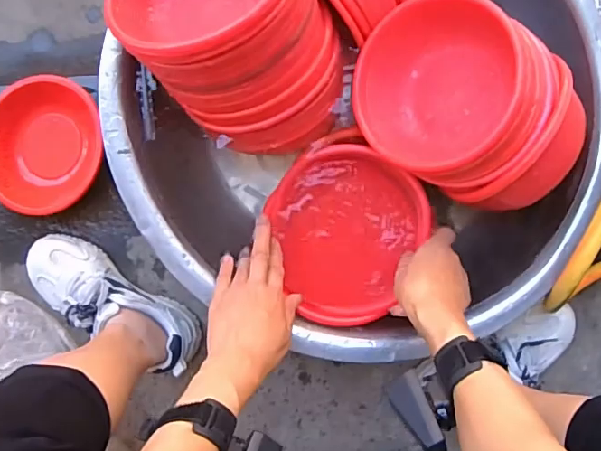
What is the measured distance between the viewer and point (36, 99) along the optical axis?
63.9 cm

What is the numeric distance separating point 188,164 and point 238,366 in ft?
0.73

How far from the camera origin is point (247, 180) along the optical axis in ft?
2.16

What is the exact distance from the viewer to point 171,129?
1.828 ft

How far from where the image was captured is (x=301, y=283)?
1.883ft

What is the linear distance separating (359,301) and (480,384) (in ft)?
0.73

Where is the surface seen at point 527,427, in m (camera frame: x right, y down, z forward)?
(0.147, 0.124, 0.316)

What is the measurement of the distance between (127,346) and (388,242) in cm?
29.1

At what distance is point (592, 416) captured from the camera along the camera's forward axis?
16.80 inches

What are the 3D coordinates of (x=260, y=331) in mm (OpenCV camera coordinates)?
(-36, 94, 488)

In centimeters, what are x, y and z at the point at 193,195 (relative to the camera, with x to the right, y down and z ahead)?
(-11.1, -3.2, 57.2)

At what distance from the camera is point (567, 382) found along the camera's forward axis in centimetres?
71.9

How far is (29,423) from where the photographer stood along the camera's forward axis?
0.31 metres

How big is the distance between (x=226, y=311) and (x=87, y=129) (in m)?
0.33

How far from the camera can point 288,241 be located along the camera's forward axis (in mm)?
574

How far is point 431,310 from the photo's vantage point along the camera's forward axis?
44.5cm
